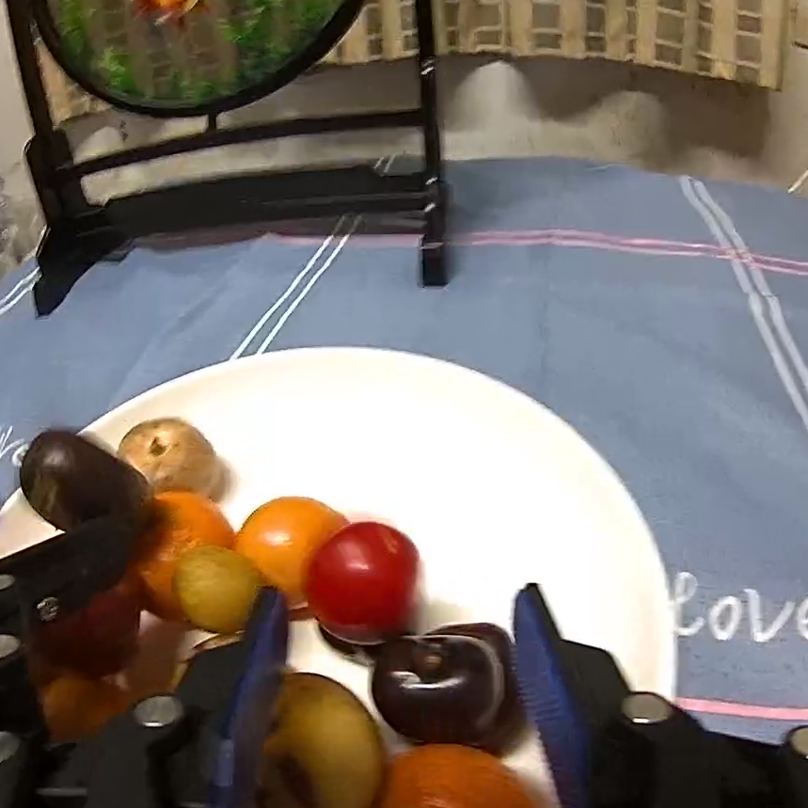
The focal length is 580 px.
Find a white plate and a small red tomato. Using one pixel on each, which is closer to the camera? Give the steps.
White plate: pixel (503, 499), depth ≈ 21.3 cm
Small red tomato: pixel (362, 571), depth ≈ 15.3 cm
Depths: 15.3 < 21.3
Answer: small red tomato
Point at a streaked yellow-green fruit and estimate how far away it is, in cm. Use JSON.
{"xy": [320, 758], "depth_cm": 10.4}
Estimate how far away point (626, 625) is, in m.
0.157
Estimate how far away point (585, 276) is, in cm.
34.6
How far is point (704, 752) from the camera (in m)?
0.063
